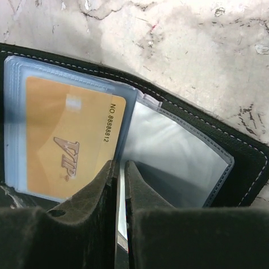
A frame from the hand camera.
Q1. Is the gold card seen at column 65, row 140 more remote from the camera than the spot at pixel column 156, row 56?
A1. yes

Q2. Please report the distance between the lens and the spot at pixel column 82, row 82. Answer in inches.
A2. Around 5.1 inches.

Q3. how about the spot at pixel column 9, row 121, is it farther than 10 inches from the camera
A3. no

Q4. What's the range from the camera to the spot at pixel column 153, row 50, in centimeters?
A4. It's about 12.6 centimeters away.

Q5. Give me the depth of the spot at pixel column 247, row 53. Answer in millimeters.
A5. 99 millimeters.

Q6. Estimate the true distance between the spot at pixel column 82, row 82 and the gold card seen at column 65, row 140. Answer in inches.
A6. Roughly 1.5 inches in a straight line.

